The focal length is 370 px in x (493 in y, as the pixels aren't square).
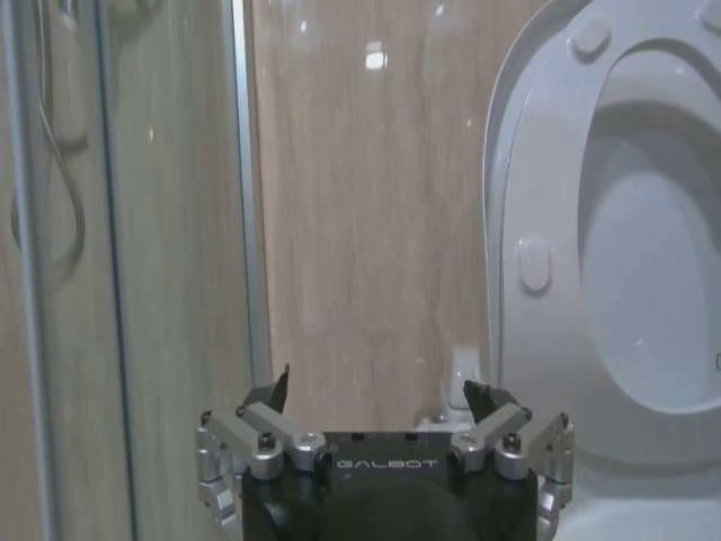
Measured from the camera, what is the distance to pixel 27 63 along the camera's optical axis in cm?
34.7

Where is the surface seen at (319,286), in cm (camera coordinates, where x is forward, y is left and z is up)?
(78.6, 9.9, -1.7)

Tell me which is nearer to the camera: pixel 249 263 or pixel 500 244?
pixel 500 244

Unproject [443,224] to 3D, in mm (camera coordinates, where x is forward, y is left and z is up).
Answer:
(767, -161, 80)

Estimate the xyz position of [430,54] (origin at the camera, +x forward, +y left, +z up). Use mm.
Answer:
(777, -138, 352)

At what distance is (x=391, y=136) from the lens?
0.781 meters

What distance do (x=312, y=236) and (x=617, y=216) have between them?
54.3 cm

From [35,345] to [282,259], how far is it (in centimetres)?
46.1

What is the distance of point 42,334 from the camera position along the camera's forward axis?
37.0 cm

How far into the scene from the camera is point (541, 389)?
37.1 centimetres

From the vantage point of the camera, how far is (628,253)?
47.6 cm

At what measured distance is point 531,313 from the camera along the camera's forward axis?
0.372 m

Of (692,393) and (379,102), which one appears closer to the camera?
(692,393)

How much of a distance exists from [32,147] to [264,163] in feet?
1.536

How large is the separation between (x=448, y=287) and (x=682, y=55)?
0.444 m

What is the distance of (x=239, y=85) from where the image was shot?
773 millimetres

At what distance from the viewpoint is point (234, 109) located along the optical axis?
2.525 feet

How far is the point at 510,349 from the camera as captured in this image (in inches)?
14.57

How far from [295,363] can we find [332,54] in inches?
19.91

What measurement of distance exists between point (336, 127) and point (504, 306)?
533mm

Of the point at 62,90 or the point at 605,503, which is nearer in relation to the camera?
the point at 605,503
